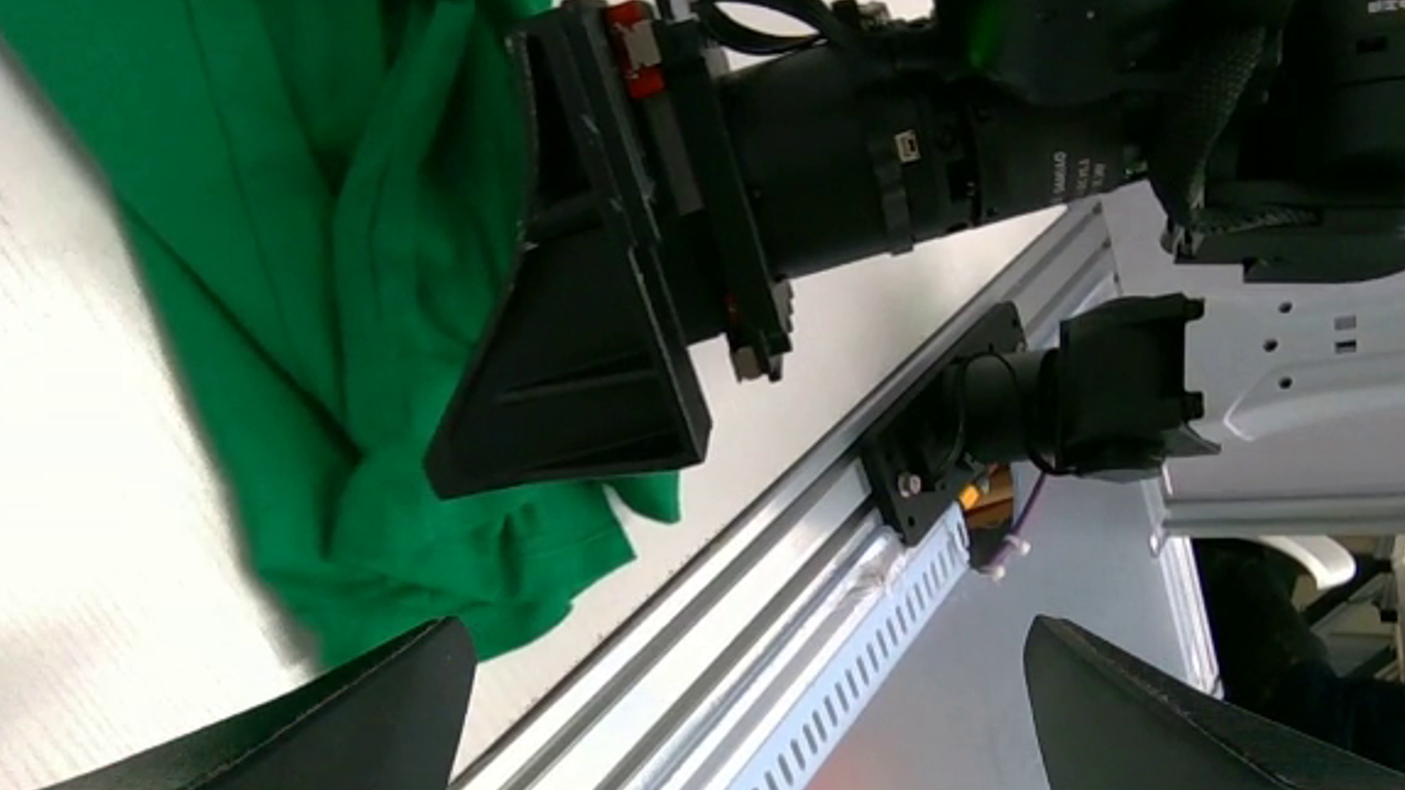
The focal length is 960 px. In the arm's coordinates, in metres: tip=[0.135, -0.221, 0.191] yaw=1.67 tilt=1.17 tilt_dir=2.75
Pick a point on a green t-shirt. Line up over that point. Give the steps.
Green t-shirt: at (285, 91)
Spot straight below the gripper: (267, 611)
Error right in the picture ≈ -0.009 m
Error up in the picture ≈ 0.142 m
Picture right, in the arm's axes = (cos(yaw), sin(yaw)) = (cos(1.67), sin(1.67)) = (-0.099, 0.995)
Picture up, in the arm's axes = (-sin(yaw), cos(yaw)) = (-0.995, -0.099)
Move = error right * picture right + error up * picture up = -0.009 * (-0.099, 0.995) + 0.142 * (-0.995, -0.099) = (-0.140, -0.023) m
Target = tip + move = (0.135, -0.221) + (-0.140, -0.023) = (-0.005, -0.244) m
Distance to move = sqrt((-0.140)^2 + (-0.023)^2) = 0.142 m
Lined up to begin with (within 0.02 m)? 0.142 >= 0.02, so no
